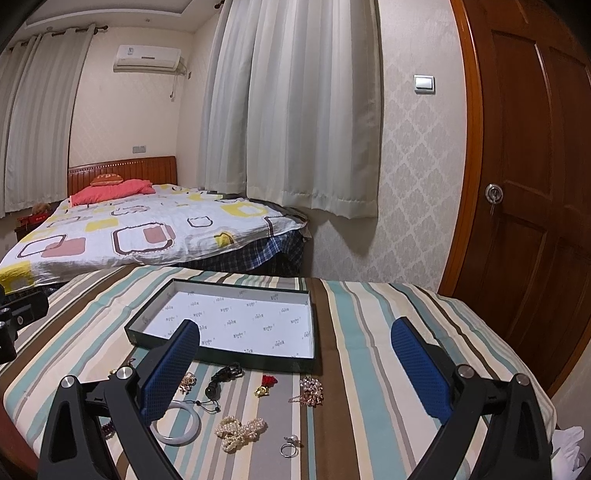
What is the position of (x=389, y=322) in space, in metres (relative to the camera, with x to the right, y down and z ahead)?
(0.207, 0.178, 0.469)

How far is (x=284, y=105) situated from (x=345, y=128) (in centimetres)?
39.4

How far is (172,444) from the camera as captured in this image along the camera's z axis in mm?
171

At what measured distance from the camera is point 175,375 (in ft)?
0.25

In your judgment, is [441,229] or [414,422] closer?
[414,422]

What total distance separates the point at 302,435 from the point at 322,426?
0.03 m

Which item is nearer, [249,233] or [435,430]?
[435,430]

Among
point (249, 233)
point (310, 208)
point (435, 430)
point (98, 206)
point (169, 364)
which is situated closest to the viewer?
point (169, 364)

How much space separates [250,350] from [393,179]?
83.6 centimetres

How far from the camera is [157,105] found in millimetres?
2226

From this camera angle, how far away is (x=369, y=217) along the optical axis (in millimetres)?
999

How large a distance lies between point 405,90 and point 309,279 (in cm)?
85.0

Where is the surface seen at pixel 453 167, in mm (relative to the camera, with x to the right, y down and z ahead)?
(581, -280, 711)

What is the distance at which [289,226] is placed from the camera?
117.6 centimetres

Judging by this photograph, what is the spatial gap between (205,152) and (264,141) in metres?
0.76

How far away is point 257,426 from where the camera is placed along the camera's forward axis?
220mm

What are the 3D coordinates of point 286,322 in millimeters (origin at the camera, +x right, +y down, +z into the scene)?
(-19, 163, 455)

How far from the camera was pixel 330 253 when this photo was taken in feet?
3.92

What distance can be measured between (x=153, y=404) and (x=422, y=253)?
3.210ft

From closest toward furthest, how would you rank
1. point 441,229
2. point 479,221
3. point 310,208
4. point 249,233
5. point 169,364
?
1. point 169,364
2. point 479,221
3. point 441,229
4. point 249,233
5. point 310,208

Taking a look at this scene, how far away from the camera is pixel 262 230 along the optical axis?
3.535 feet

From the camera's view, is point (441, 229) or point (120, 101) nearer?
point (441, 229)

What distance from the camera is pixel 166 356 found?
0.246 feet
